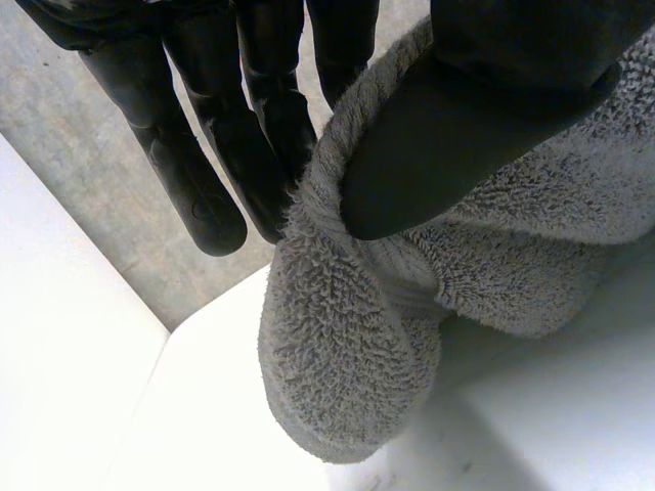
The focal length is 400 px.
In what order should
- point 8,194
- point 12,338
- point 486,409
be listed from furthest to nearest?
1. point 8,194
2. point 12,338
3. point 486,409

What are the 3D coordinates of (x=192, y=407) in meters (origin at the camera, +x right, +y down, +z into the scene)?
(-0.142, 0.167, 0.420)

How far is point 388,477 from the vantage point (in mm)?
214

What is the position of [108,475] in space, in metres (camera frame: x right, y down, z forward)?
(-0.224, 0.231, 0.406)

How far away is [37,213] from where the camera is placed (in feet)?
1.947

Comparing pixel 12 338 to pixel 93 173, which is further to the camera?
pixel 93 173

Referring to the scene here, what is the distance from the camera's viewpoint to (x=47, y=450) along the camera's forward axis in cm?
36.7

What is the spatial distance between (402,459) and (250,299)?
44.5 centimetres

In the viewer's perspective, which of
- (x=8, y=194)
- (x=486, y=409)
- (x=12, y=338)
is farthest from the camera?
(x=8, y=194)

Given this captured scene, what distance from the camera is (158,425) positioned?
1.427ft

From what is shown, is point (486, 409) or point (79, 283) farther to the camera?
point (79, 283)

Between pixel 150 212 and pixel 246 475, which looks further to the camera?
pixel 150 212

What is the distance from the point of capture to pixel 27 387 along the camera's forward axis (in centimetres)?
38.9

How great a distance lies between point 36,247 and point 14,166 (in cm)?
17.7

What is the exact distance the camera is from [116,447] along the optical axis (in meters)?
0.440

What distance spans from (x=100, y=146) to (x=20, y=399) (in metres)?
0.442

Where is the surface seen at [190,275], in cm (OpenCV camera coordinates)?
(-25.6, 5.0, 74.7)

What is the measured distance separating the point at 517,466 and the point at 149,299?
69.8 centimetres

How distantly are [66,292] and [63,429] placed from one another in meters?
0.207

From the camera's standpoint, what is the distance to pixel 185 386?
48.2cm

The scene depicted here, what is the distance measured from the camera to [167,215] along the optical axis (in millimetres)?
716

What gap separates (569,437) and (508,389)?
0.041m

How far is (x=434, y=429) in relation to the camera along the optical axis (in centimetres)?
22.3
